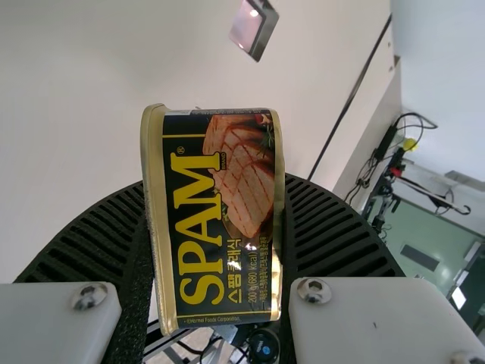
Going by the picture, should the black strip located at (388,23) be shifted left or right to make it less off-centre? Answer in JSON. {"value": "left"}
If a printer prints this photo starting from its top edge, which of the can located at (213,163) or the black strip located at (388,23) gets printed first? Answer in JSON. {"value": "the black strip"}
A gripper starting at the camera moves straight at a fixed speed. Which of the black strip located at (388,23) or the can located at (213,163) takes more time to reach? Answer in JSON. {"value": "the black strip"}
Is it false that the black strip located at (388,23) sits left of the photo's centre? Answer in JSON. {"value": "yes"}
